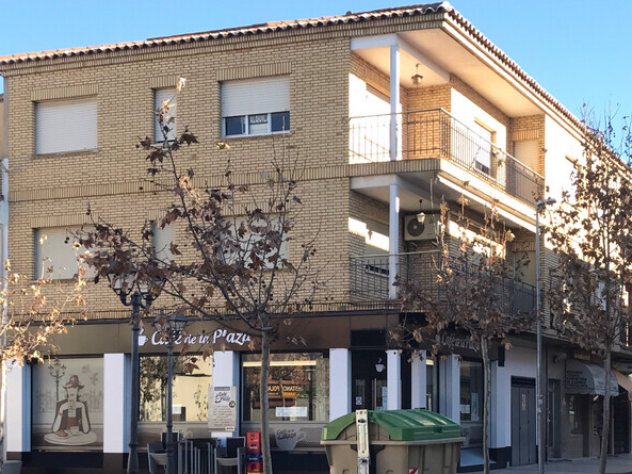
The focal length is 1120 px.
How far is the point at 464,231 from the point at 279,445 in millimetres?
7036

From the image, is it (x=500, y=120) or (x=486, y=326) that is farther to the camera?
(x=500, y=120)

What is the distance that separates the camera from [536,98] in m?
29.8

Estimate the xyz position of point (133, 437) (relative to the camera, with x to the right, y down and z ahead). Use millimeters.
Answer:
(-2255, 2482, 13950)

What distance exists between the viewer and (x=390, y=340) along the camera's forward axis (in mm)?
23318

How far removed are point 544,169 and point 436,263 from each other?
9548mm

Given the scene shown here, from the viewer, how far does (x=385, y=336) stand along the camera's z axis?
23.6 m

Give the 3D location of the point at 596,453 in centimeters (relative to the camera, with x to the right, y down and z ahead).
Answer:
(946, 731, 3742)

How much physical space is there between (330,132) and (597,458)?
17.9 m

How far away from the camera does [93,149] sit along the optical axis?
26.7 meters

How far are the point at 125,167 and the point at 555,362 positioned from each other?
1493cm

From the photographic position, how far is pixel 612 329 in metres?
21.8

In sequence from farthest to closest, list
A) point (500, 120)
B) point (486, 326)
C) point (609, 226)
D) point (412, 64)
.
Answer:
point (500, 120) > point (412, 64) > point (609, 226) > point (486, 326)

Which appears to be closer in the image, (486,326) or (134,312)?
(134,312)

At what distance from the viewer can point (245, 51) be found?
2529 centimetres

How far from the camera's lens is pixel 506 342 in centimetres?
1840

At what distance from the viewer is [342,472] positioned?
1367 cm

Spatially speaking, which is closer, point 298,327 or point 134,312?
point 134,312

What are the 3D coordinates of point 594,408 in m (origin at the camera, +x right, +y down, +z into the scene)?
(9.43, 5.82, 37.60)

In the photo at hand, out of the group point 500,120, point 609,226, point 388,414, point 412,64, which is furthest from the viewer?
point 500,120

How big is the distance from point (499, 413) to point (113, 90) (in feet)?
41.4

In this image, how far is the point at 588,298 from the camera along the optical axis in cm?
2200

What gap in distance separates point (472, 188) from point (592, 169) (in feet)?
12.2
